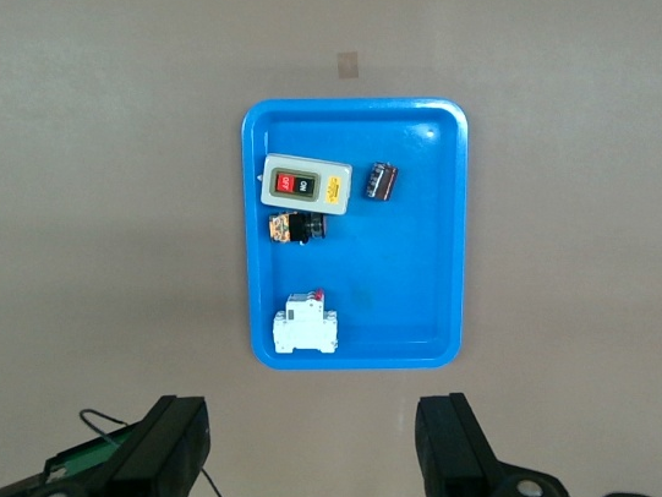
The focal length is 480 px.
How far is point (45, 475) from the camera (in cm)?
39.4
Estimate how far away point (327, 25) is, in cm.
55.6
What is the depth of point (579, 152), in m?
0.581
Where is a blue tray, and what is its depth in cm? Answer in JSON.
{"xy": [386, 266], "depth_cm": 60.9}
